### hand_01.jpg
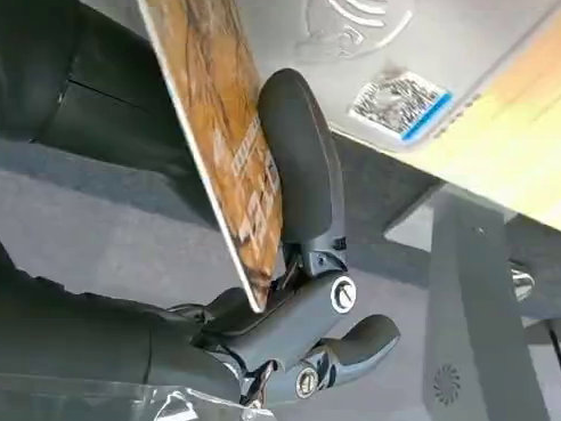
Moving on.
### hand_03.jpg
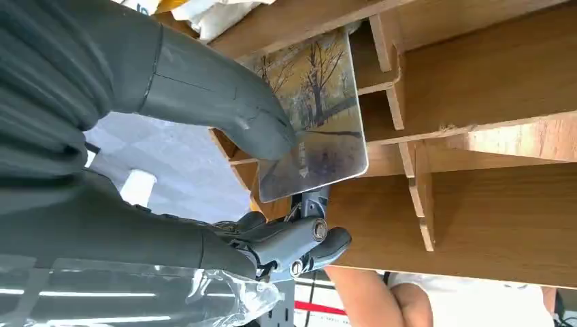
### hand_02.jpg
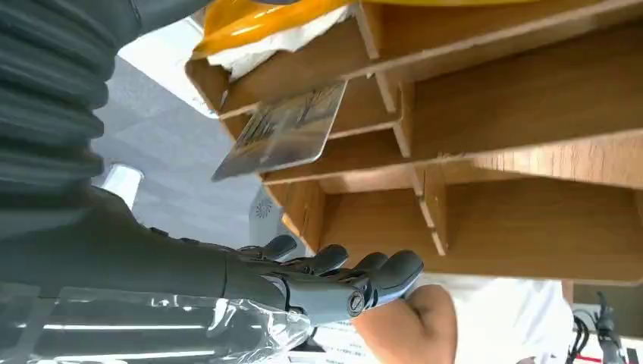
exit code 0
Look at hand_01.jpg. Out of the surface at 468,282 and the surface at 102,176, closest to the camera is the surface at 468,282.
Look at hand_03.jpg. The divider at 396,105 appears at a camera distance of 0.4 ft.
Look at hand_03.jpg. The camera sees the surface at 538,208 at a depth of 0.6 ft.
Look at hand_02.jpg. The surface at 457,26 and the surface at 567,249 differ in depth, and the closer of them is the surface at 457,26.
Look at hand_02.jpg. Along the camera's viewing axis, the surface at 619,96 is 0.4 ft out.
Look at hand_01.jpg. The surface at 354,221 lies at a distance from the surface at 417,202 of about 0.7 ft.
